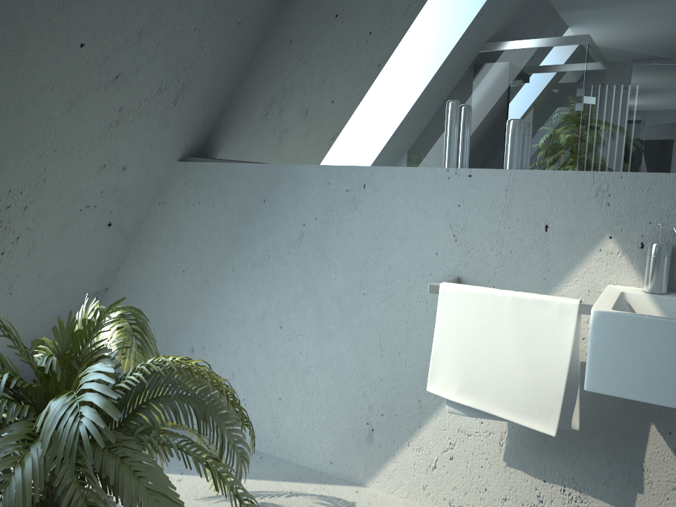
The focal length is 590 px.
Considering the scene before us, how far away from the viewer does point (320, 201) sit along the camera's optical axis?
2232 mm

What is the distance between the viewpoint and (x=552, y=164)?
1.91 metres

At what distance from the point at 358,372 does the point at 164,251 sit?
109 centimetres

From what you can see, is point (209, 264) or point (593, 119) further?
point (209, 264)

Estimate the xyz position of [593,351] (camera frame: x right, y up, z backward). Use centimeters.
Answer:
(62, -24, -142)

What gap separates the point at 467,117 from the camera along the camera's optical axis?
203 centimetres

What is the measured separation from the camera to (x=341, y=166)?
217 cm

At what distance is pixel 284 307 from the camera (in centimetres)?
237

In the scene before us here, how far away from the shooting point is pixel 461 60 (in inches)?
79.5

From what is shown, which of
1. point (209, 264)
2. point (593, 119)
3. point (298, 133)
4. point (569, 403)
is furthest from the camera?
point (209, 264)

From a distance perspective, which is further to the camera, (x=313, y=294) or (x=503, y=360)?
(x=313, y=294)

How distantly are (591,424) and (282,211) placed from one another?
52.2 inches

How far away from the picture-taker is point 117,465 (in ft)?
4.42

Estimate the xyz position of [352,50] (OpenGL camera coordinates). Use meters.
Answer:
(0.06, 0.77, -2.23)

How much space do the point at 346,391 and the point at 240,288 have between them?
630 millimetres

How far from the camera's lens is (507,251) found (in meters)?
1.89

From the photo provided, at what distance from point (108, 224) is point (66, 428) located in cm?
154

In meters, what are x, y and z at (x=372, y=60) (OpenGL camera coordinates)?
(0.13, 0.72, -2.19)

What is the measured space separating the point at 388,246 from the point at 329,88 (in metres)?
0.69

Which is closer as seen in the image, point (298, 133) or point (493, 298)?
point (493, 298)

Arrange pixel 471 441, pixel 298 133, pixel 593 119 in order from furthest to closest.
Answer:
pixel 298 133 → pixel 471 441 → pixel 593 119

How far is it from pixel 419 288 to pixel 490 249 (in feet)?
0.95

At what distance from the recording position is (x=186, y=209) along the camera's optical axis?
2590 mm
